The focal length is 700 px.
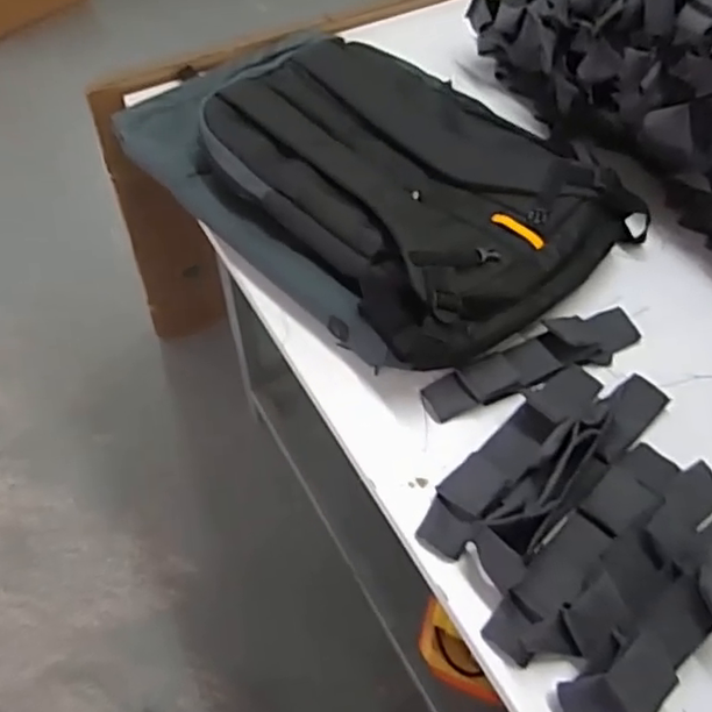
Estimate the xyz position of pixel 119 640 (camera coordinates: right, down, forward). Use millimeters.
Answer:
(-454, 545, 1345)

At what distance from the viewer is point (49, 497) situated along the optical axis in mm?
1512

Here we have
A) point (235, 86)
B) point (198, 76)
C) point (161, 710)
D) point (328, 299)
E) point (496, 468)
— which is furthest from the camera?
point (161, 710)

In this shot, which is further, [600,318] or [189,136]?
[189,136]

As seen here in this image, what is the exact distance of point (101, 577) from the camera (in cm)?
142.2

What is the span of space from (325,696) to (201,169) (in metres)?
0.91

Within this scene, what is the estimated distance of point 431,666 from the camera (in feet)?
3.94

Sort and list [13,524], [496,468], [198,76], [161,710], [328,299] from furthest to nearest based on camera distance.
[13,524]
[161,710]
[198,76]
[328,299]
[496,468]

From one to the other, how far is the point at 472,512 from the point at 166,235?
1.15 metres

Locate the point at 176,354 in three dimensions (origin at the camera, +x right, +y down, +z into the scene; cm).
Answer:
(-41.8, -0.5, 162.2)

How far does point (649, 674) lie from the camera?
49.7 centimetres

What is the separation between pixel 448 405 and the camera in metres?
0.67

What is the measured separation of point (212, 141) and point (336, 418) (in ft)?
1.23

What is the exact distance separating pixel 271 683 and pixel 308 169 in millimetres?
903

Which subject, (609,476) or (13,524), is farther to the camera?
(13,524)

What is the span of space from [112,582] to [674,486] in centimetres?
115.7

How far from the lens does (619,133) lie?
0.89 metres

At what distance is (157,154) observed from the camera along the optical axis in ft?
2.88

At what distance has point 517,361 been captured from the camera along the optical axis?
27.97 inches

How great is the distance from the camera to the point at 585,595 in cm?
53.6

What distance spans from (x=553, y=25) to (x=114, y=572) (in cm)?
125.5

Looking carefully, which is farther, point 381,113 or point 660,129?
point 381,113

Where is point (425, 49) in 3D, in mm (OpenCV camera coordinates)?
(108, -480, 1091)
